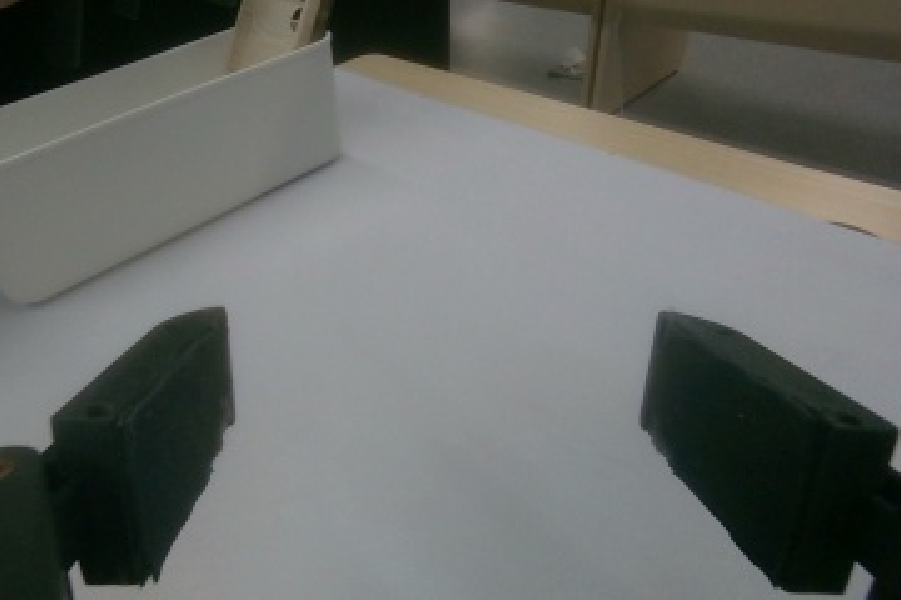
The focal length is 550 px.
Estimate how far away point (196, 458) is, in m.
0.082
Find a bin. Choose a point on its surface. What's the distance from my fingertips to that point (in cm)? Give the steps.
Where the fingertips would meet: pixel (430, 331), depth ≈ 11.2 cm
Bin: pixel (108, 151), depth ≈ 32.6 cm
Ahead = object depth − fingertip depth = 32.6 − 11.2 = 21.4 cm
Right of the fingertips ≈ -17.6 cm
Down from the fingertips ≈ -9.6 cm
Distance = √(ahead² + right² + down²) = √(21.4² + (-17.6)² + (-9.6)²) = 29.3 cm
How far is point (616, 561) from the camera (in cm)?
19.9
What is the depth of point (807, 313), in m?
0.273
